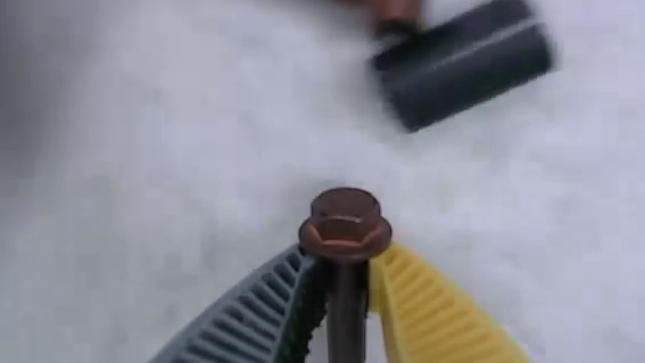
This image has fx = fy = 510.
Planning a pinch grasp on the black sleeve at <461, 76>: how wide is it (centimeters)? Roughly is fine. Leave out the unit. 2
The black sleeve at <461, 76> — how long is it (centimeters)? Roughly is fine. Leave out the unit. 4
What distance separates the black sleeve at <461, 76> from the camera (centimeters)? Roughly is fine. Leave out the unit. 12
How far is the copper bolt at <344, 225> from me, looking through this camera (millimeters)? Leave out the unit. 118
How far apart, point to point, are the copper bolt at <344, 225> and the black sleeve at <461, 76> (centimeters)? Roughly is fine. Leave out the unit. 4
